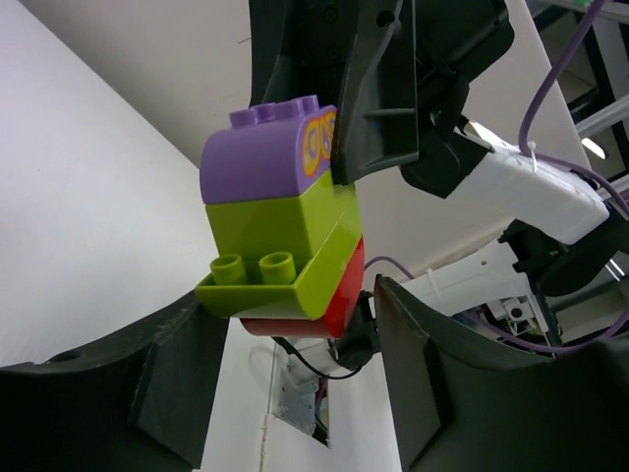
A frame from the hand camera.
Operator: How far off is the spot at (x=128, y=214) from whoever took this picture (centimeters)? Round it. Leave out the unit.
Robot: 48
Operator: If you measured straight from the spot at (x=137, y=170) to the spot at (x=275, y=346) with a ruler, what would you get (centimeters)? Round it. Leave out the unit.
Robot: 33
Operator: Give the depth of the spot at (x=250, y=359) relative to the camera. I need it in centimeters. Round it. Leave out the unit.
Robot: 53
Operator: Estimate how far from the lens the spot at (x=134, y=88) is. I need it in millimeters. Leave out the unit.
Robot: 638
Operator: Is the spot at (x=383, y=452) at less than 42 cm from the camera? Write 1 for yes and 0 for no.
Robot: 0
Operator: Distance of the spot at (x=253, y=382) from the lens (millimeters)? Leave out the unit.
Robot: 511
